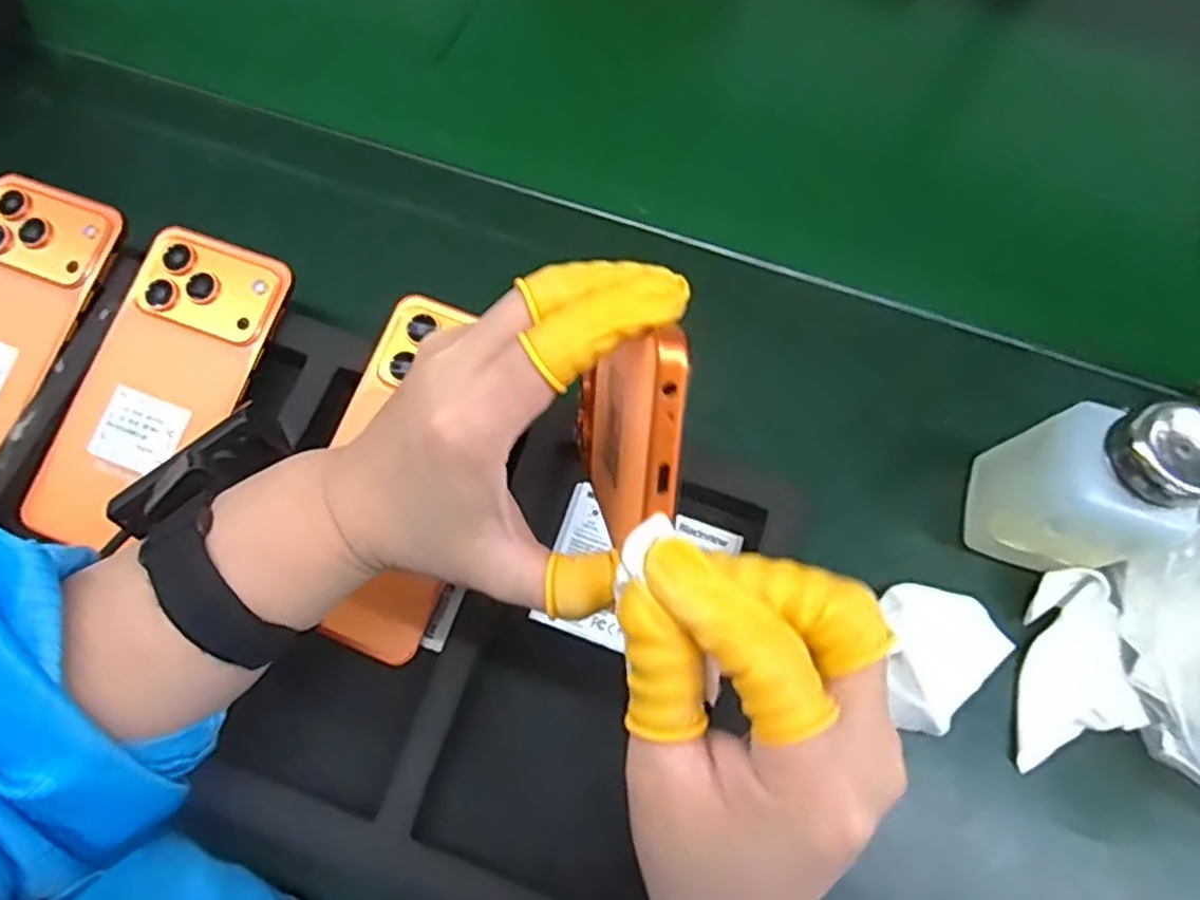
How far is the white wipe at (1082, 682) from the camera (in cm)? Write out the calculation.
Opposite edges: (1048, 572), (1048, 759)
Real size ≈ 8.4 cm
Size in the image = 759 - 572 = 187 px
Focal length ≈ 750 px
Depth = focal length * real size / size in the image = 750 * 8.4 / 187 = 33.7 cm
